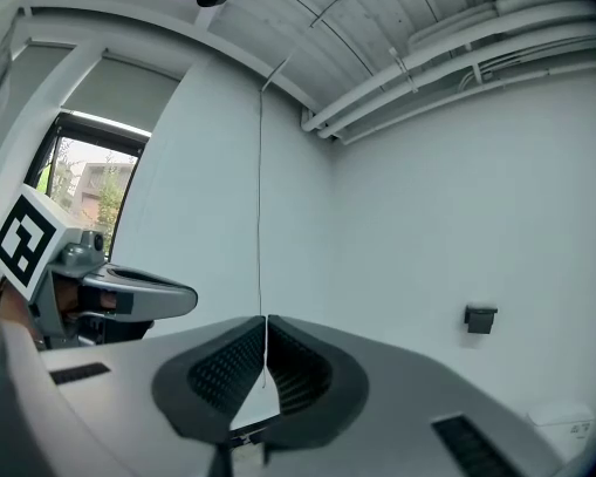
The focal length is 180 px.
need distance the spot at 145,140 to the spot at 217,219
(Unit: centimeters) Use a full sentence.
The real-world distance between the spot at 145,140 and the spot at 217,219 is approximately 78.2 cm.
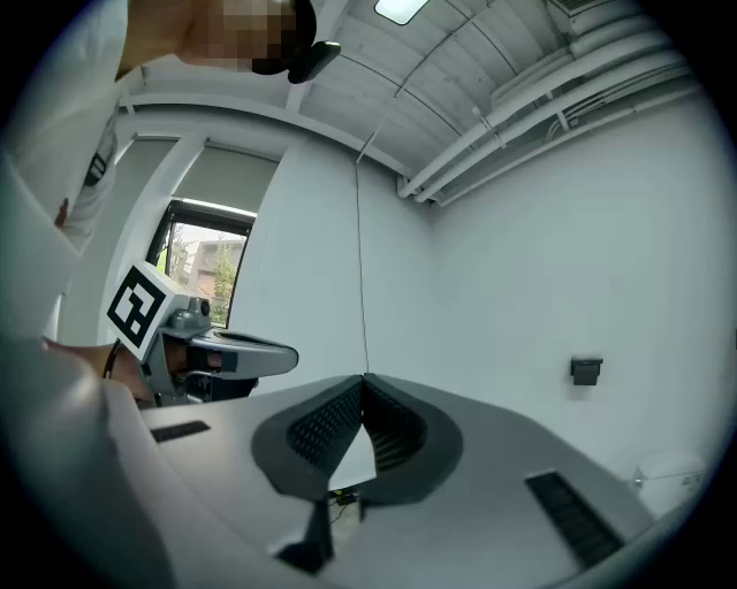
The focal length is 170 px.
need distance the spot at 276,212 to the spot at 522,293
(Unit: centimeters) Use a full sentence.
The real-world distance between the spot at 276,212 and the spot at 522,293 is approximately 170.7 cm.
